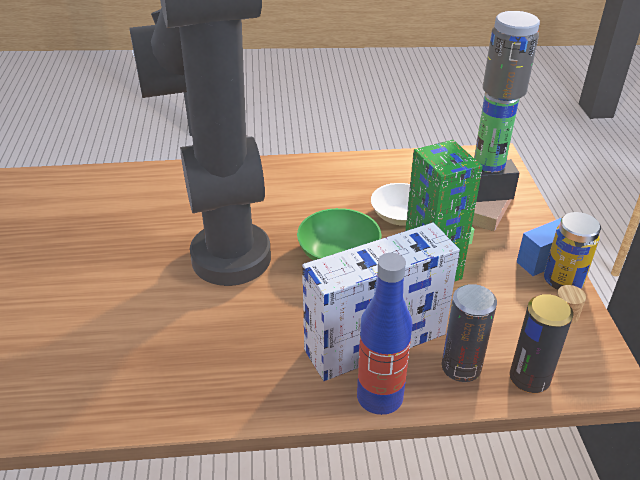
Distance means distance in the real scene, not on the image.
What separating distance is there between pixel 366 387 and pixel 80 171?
735mm

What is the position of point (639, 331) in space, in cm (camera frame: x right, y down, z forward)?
(72.5, 20.8, 156.6)

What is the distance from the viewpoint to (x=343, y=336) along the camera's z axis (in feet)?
2.853

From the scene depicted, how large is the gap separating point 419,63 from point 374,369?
3.112 metres

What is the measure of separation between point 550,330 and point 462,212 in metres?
0.222

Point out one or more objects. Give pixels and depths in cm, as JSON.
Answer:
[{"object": "can", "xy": [540, 342], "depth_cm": 83.0}]

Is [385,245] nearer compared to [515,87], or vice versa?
[385,245]

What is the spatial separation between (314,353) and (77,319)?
354 mm

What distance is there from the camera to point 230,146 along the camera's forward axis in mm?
905

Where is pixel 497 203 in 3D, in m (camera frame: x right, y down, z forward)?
(0.299, -0.061, 1.163)

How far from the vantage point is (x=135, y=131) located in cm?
315.6

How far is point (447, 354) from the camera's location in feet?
2.925

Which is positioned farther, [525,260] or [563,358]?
[525,260]

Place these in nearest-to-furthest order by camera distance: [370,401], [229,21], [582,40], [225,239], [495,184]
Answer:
[229,21] → [370,401] → [225,239] → [495,184] → [582,40]

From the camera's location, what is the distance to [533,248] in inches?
41.03

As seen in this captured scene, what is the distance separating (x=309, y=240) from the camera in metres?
1.108

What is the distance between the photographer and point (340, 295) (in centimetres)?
82.0

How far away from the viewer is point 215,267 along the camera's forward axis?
3.374 feet
